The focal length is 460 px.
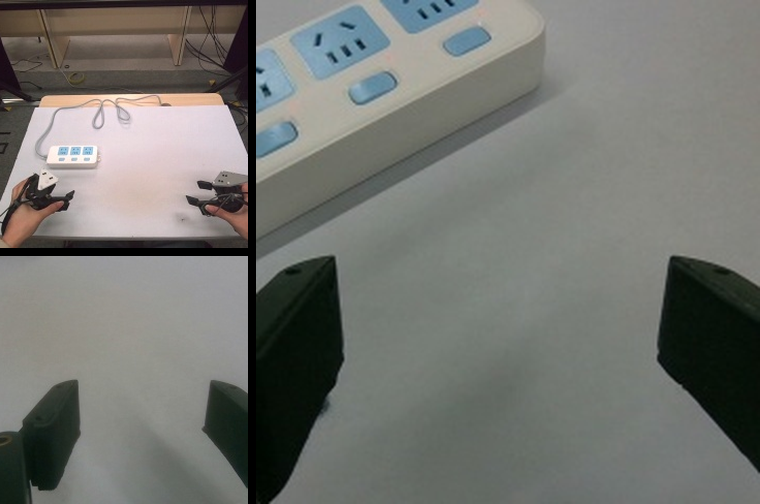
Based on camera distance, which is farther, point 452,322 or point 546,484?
point 452,322

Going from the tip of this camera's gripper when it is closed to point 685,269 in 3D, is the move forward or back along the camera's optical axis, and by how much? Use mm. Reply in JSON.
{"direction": "back", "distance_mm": 22}

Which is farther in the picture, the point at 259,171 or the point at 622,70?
the point at 622,70

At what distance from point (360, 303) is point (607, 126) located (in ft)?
0.41

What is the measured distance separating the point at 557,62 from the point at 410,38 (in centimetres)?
7.0

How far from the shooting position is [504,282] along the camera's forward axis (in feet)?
0.54

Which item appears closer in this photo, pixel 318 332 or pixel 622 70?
pixel 318 332

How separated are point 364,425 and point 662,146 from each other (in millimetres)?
154

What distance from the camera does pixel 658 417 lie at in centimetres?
14.4

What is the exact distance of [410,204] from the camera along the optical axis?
18.0 cm

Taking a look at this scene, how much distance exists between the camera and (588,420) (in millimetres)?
144

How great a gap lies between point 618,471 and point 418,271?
0.09 metres

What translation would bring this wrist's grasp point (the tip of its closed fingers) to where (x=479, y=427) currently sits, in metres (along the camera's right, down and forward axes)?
(-0.008, 0.047, 0.029)

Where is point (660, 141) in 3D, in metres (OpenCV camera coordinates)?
(0.061, -0.045, 0.191)

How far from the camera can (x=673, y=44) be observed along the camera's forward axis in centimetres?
21.7

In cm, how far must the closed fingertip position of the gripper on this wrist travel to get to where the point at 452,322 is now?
5.1

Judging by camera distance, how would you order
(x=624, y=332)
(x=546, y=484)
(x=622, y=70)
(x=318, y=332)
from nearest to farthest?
1. (x=318, y=332)
2. (x=546, y=484)
3. (x=624, y=332)
4. (x=622, y=70)

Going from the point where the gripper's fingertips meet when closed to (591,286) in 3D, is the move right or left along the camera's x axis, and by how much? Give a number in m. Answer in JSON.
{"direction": "right", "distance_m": 0.030}

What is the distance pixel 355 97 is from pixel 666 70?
136 mm

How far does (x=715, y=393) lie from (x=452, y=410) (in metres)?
0.08

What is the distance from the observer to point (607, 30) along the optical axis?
0.22 meters

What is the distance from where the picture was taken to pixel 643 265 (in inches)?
6.57

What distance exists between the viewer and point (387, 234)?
174 mm

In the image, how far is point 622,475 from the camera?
137mm

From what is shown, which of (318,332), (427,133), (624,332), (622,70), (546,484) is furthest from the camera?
(622,70)

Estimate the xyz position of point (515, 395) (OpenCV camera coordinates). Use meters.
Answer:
(0.002, 0.046, 0.147)

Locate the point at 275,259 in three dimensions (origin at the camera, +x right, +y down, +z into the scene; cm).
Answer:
(-9.1, 0.3, 17.0)
